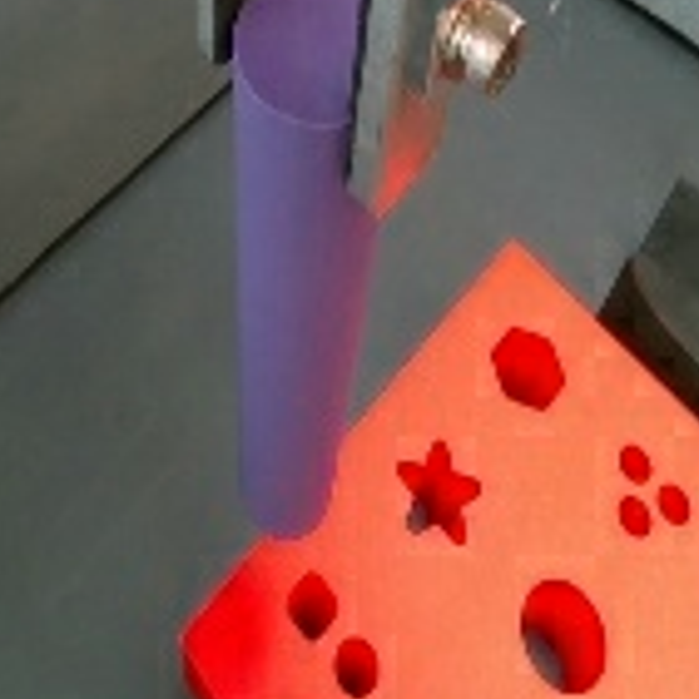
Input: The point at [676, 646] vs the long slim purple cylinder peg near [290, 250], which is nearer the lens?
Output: the long slim purple cylinder peg near [290, 250]
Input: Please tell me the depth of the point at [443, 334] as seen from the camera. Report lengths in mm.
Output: about 385 millimetres
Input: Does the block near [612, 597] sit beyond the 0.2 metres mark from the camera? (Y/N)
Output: Y
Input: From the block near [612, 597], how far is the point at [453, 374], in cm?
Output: about 9.6 centimetres
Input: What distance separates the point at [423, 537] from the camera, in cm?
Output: about 34.5 centimetres
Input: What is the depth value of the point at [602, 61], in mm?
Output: about 552 millimetres
